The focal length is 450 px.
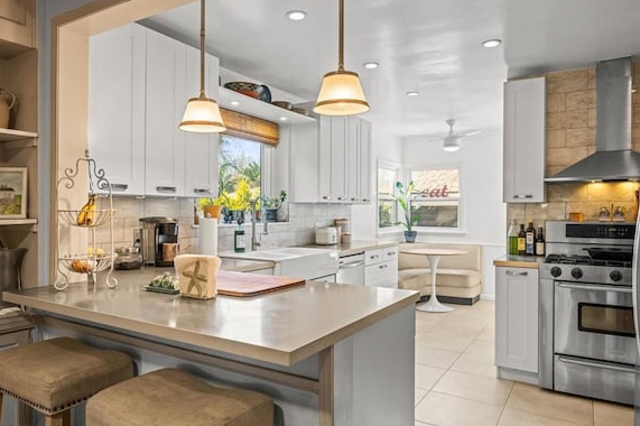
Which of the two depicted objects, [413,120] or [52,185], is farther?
[413,120]

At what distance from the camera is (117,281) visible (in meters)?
2.16

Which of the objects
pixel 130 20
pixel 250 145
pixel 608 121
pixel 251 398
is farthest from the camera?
pixel 250 145

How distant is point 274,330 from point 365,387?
0.45 metres

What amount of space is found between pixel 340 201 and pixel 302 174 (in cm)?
66

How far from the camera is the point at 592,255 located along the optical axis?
3395 millimetres

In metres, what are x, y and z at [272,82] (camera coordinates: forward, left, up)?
(4.31, 0.45, 1.24)

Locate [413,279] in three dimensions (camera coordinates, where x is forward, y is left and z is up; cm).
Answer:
(628, -129, -93)

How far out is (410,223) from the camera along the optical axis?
7.36 metres

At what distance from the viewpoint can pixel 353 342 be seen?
4.86ft

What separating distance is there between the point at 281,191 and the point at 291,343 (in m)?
3.50

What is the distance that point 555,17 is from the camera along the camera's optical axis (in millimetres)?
2913

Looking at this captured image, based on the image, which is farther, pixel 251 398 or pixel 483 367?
pixel 483 367

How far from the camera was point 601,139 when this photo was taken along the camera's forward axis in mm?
3691

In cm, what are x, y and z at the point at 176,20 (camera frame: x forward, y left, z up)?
(294, 93, 125)

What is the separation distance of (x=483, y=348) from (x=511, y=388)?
3.02ft

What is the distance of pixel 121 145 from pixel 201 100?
2.25ft

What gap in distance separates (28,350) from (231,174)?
2542mm

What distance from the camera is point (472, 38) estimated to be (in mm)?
3250

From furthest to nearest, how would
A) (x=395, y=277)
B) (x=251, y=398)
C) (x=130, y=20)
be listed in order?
(x=395, y=277)
(x=130, y=20)
(x=251, y=398)

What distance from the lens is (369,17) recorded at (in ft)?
9.47

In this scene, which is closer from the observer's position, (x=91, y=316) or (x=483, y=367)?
(x=91, y=316)

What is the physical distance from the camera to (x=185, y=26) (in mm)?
3032
